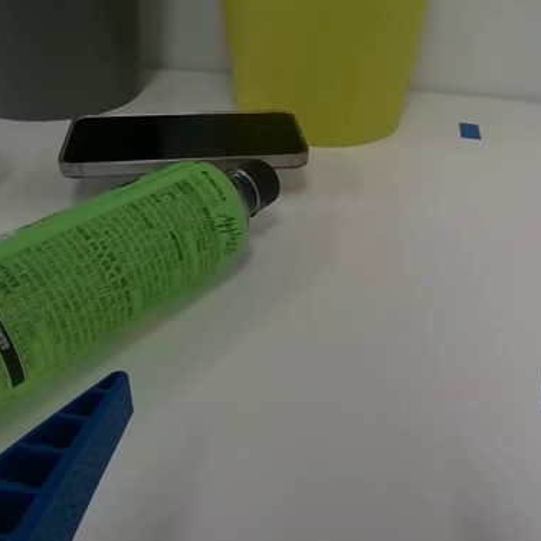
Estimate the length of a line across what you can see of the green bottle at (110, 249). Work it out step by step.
Actual size ≈ 5.8 cm
Endpoints: (83, 205), (149, 311)
Size in pixels = √((149 − 83)² + (311 − 205)²) = 125 px
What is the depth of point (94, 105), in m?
0.515
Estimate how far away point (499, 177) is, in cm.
46.1
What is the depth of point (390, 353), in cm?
28.4
